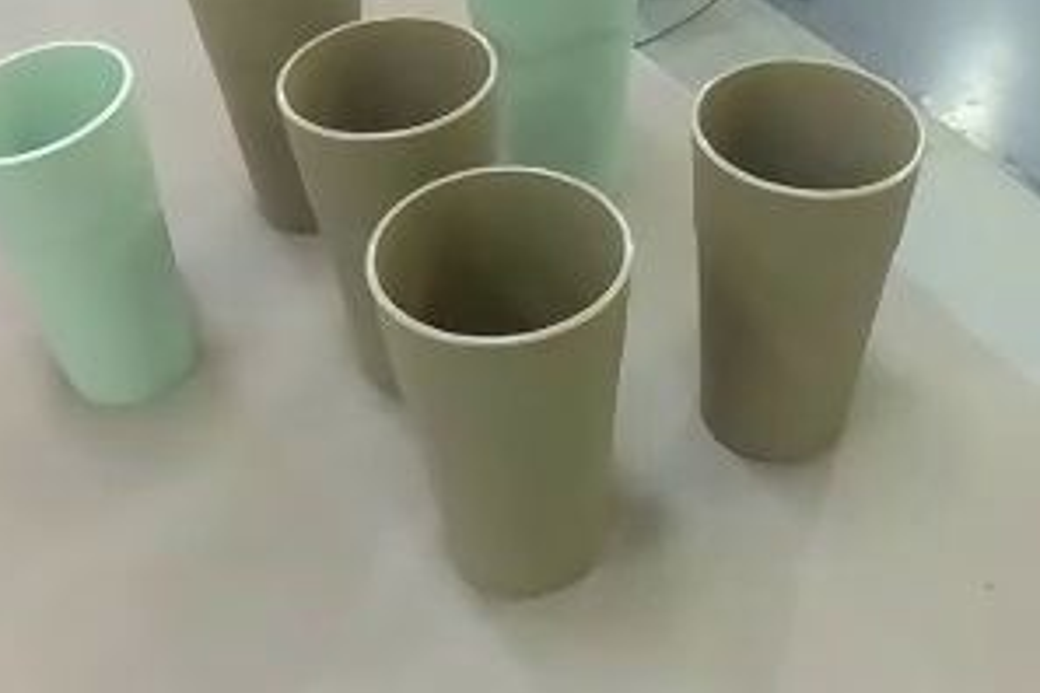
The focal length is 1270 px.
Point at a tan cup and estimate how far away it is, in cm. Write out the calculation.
Pixel: (502, 264)
Edge pixels: (397, 383), (618, 383)
Size in the image = 618 - 397 = 221 px
Actual size ≈ 7.3 cm
Distance from the camera = focal length · actual size / size in the image = 1270 · 7.3 / 221 = 42.0 cm
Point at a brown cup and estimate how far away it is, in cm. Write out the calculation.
Pixel: (807, 145)
Edge pixels: (698, 260), (891, 260)
Size in the image = 891 - 698 = 193 px
Actual size ≈ 7.3 cm
Distance from the camera = focal length · actual size / size in the image = 1270 · 7.3 / 193 = 48.0 cm
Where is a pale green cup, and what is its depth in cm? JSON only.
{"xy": [106, 320], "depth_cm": 54.6}
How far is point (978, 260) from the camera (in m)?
1.867
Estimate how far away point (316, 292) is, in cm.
62.5
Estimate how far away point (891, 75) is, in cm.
219.7
